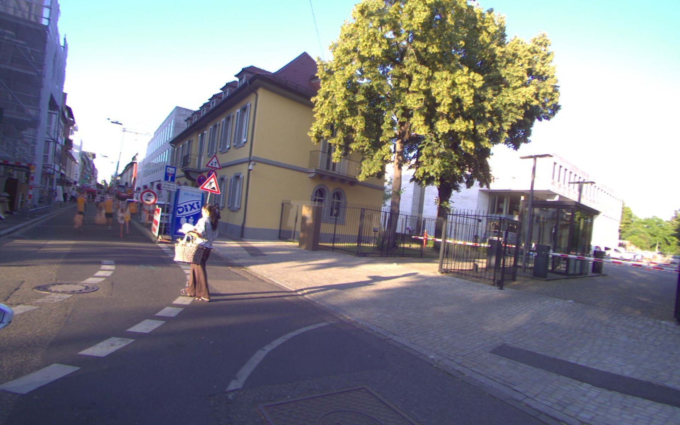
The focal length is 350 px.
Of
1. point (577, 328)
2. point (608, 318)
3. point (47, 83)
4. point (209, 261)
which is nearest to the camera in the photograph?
point (209, 261)

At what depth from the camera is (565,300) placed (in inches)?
358

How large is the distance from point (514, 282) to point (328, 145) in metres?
13.5

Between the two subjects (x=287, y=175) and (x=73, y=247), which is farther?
(x=287, y=175)

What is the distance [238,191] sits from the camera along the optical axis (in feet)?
67.2

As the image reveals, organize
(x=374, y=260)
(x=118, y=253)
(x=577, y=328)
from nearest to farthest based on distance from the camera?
(x=577, y=328) < (x=118, y=253) < (x=374, y=260)

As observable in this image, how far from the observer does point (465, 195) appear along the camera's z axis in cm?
5482

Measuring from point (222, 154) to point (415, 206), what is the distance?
149 ft

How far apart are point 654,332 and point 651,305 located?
468 centimetres

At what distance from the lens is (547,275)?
41.9 ft

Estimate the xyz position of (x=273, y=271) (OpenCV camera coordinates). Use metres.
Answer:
(-1.95, 1.35, 10.03)

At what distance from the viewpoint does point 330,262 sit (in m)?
12.8

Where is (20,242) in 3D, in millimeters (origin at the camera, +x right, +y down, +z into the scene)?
(-9296, 568, 10124)

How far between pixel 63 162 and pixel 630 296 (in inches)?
2625

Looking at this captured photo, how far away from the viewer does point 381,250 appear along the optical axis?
17389mm

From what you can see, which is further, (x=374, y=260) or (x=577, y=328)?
(x=374, y=260)

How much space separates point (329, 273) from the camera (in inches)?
405

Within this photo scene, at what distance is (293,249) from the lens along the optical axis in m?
15.6

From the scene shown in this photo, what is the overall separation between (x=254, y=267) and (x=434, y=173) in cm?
1261

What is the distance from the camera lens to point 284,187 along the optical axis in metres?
19.3

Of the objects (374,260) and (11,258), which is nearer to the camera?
(11,258)

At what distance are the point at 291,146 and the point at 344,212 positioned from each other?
563 cm

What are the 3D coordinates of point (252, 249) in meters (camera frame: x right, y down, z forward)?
(-3.61, 1.09, 14.14)
